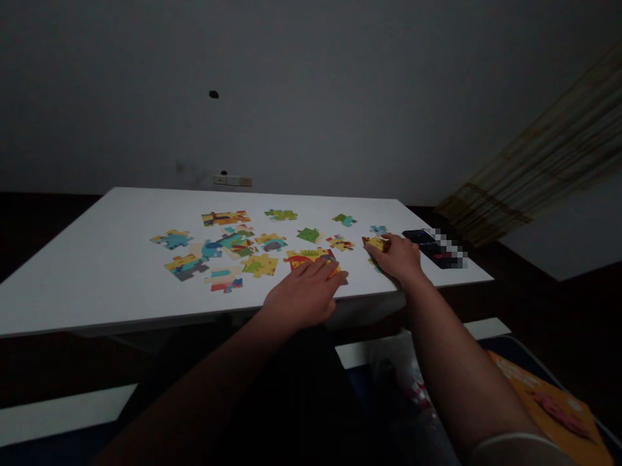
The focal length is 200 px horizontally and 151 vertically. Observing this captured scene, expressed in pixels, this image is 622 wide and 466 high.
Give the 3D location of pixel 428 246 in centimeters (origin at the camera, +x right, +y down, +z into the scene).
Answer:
(30.6, 4.8, 53.3)

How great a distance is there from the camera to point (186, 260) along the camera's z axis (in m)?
0.363

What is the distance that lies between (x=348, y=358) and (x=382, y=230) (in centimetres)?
44.0

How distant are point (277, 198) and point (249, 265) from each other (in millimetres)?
324

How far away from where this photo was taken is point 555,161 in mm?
1292

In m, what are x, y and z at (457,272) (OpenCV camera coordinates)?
(0.359, 0.127, 0.502)

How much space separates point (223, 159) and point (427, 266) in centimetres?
138.2

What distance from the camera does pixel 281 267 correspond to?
395mm

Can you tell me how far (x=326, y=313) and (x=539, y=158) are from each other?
6.590 feet

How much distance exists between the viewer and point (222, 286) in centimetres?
33.6

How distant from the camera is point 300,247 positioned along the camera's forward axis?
447 mm

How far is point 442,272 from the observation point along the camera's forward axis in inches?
19.64

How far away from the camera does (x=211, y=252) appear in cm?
39.0

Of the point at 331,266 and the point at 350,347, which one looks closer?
the point at 331,266

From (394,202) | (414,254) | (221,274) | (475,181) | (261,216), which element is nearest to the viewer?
(221,274)

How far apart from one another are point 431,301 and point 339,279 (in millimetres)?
156

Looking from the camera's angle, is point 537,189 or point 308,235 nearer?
point 308,235

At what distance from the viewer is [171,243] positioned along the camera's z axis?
392mm

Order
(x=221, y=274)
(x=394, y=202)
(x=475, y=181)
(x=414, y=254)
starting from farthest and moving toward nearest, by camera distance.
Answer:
(x=475, y=181), (x=394, y=202), (x=414, y=254), (x=221, y=274)

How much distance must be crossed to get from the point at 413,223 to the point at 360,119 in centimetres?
154.8

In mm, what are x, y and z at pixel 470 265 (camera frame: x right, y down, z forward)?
(401, 107, 516)

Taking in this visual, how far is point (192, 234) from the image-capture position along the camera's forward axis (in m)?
0.422
